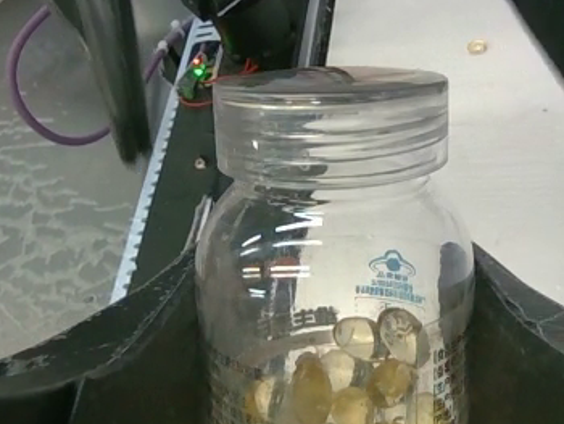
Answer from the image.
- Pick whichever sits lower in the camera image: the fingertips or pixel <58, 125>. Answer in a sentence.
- In the camera image, the fingertips appear lower than pixel <58, 125>.
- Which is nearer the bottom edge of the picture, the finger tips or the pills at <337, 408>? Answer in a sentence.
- The pills at <337, 408> is nearer the bottom of the picture than the finger tips.
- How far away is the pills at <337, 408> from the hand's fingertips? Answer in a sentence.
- The Euclidean distance from the gripper fingertips to the pills at <337, 408> is 6 cm.
